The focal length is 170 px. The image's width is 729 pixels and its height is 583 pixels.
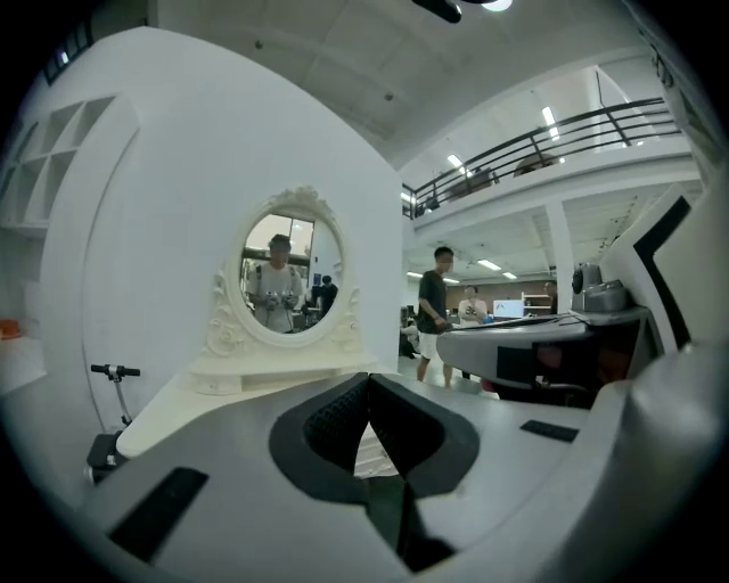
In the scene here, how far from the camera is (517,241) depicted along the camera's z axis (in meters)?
2.803

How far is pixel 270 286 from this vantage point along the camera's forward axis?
677 millimetres

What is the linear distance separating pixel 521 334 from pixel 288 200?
0.858 metres

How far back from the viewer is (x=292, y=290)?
0.727 m

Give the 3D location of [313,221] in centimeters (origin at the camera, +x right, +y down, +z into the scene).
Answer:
(-25.9, -32.4, 78.2)

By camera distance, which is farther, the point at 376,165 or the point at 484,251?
the point at 484,251

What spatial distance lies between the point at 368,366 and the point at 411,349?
3.088m

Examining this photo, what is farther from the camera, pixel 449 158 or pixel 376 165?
pixel 449 158

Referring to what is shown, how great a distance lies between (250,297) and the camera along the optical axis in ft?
2.046

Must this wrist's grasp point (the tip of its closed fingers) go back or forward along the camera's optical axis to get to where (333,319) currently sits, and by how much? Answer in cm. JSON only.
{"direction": "forward", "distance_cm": 66.2}

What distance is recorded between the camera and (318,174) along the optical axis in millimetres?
763

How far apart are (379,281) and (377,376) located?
86.0 centimetres

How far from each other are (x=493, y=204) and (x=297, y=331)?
303.0cm

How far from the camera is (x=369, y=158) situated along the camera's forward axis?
38.82 inches

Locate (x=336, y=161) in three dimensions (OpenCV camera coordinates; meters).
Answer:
(-0.173, -0.716, 0.832)

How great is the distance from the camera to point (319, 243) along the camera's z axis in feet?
2.620

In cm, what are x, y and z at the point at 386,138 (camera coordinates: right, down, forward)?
(54.4, -426.4, 396.0)

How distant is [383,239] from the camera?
39.10 inches

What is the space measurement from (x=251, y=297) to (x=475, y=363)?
0.761 metres

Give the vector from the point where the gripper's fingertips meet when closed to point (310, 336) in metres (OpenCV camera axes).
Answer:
(-0.255, 0.155, 0.601)

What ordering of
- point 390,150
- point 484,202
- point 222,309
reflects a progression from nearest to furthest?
point 222,309 → point 484,202 → point 390,150

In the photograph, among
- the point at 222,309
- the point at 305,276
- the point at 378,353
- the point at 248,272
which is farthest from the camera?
the point at 378,353

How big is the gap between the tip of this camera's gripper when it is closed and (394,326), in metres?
0.921

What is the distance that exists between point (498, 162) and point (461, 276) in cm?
352.9

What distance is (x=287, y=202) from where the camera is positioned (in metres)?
0.685

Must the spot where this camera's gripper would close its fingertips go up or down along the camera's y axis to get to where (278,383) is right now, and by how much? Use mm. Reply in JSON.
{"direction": "down", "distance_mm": 326}

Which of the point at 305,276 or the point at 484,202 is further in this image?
the point at 484,202
